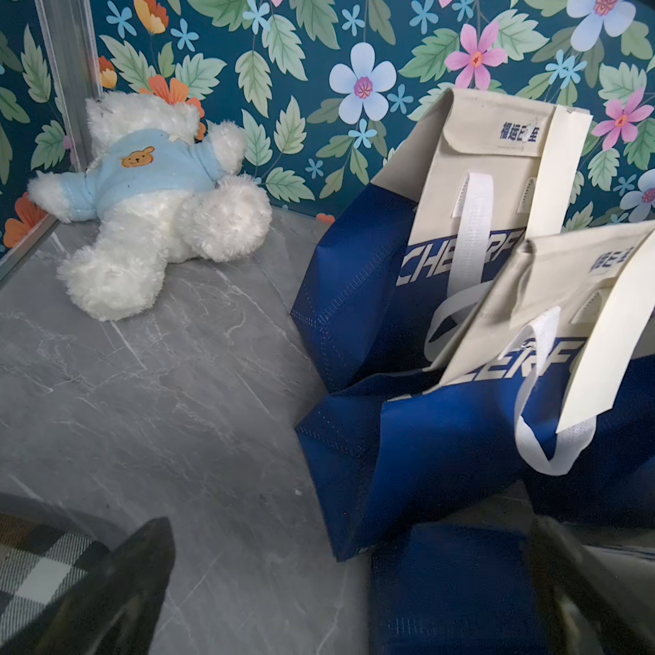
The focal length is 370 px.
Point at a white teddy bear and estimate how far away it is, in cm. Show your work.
Location: (168, 196)
Edge pixels: (109, 93), (173, 262)
Size in pixels = sqrt((173 - 109)**2 + (262 - 93)**2) = 181 px
Real size ~ 18.9 cm
Distance from the camera = focal length * real size / size in pixels = 370 * 18.9 / 181 = 38.6 cm
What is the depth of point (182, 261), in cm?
42.7
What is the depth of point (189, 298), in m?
0.411
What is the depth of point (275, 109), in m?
0.511
